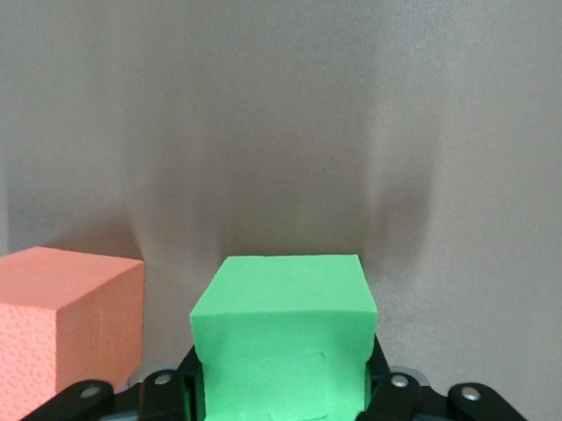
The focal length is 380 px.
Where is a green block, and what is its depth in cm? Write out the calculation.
Pixel: (285, 324)
Edge pixels: (197, 350), (371, 350)
Size in pixels = 371 - 197 = 174 px
True size ~ 5.7 cm
Depth = focal length * true size / size in pixels = 380 * 5.7 / 174 = 12.4 cm
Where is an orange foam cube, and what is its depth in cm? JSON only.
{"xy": [70, 304], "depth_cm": 13.8}
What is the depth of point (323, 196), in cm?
17.8
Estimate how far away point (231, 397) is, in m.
0.126
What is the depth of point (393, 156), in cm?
17.2
